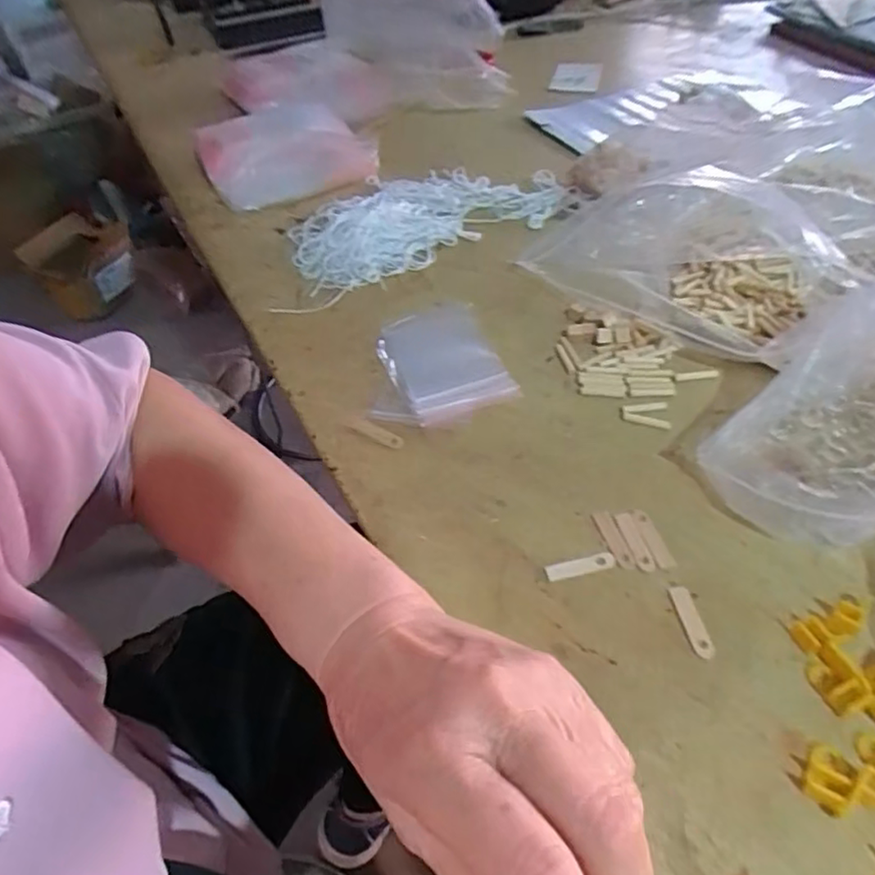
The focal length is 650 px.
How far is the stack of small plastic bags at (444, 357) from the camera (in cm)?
47.4
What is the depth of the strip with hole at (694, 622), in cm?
33.5
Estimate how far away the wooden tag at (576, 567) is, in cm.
35.9
